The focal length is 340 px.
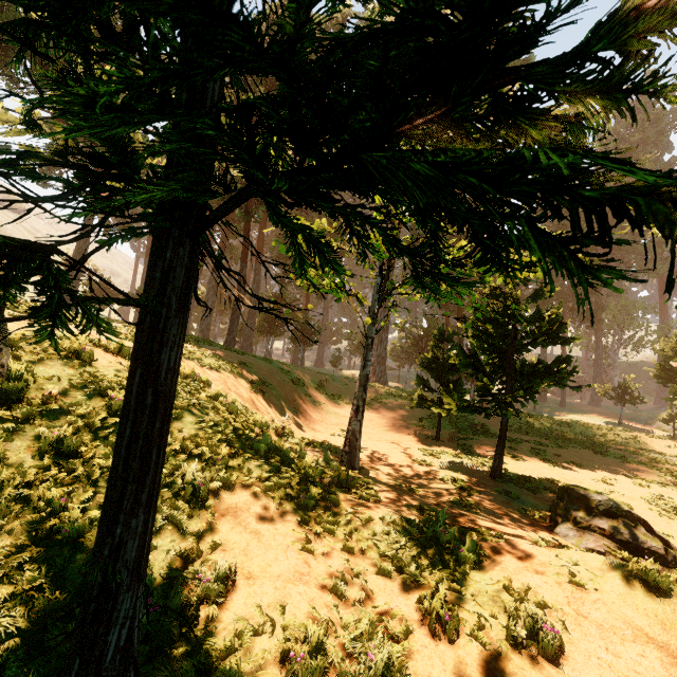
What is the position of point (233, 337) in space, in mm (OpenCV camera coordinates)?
(-7127, -36, 22922)

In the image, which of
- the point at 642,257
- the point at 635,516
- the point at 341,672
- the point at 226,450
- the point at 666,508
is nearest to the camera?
the point at 341,672

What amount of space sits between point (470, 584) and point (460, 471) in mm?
8139

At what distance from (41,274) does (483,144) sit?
2695mm

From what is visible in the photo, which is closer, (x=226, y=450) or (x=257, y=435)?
(x=226, y=450)

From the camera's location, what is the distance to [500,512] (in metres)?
9.59

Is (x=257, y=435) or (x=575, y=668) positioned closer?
(x=575, y=668)

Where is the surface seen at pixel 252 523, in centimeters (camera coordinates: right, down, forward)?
(-151, 324, 594)

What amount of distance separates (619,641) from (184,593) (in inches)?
228

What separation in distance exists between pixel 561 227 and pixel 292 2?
58.4m

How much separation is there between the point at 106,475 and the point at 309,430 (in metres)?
11.2

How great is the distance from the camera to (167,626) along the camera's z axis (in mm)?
3846

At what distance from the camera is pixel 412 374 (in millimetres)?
65438

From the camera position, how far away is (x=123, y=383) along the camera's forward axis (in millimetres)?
7465

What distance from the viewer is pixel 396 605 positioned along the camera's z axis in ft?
16.0

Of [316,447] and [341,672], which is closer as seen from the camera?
[341,672]

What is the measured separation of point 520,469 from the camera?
48.4ft

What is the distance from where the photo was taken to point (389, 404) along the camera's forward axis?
25328 mm

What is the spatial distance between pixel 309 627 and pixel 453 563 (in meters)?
3.12

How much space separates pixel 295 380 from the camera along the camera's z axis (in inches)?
801

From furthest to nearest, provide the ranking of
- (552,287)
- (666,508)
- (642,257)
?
1. (642,257)
2. (666,508)
3. (552,287)

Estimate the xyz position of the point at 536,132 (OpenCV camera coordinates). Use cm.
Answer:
(91, -95, 156)

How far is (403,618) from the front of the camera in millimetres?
4680
